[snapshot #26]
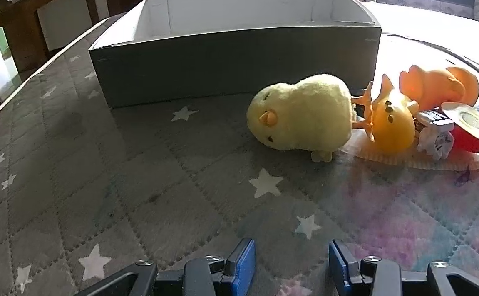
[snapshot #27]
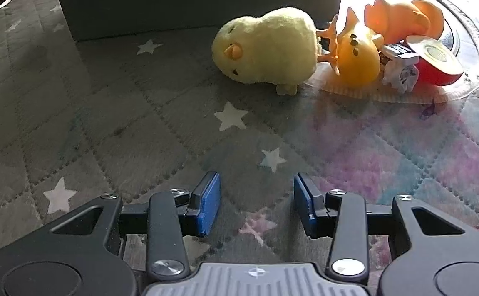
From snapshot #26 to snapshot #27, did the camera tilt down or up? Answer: down
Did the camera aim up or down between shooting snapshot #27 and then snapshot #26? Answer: up
